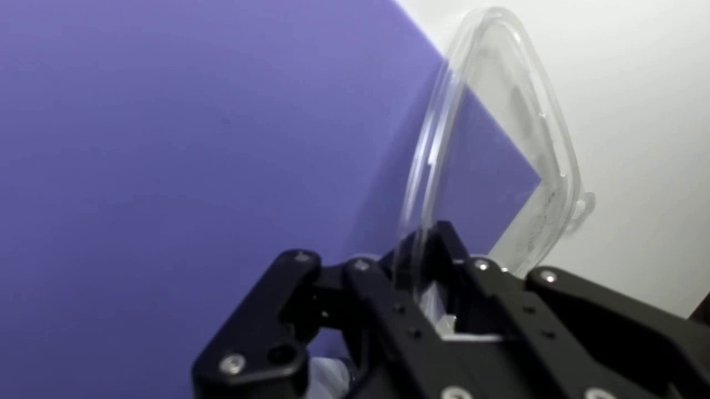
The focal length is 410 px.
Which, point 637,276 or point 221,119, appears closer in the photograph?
point 221,119

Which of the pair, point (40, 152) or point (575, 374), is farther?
point (40, 152)

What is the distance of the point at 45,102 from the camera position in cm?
11.0

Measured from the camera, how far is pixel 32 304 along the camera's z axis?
0.128 meters

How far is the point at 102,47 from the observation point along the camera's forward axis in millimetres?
111

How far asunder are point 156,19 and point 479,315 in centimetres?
12.3

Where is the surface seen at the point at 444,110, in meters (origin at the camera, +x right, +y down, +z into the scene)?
(0.038, -0.040, 0.177)

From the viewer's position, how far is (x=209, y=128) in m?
0.133

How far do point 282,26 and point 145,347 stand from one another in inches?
4.99

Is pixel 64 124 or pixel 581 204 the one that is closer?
pixel 64 124

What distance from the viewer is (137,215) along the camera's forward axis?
0.133 metres

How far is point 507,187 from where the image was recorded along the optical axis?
228 mm

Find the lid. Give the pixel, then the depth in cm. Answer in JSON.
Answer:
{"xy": [521, 105], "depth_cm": 21.4}

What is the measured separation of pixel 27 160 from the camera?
0.370ft

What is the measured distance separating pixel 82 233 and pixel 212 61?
67 millimetres

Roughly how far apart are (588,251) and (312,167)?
0.251 metres

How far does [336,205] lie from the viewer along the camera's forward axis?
0.561 ft

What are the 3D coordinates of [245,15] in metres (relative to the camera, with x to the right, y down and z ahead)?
(-0.034, -0.057, 0.125)
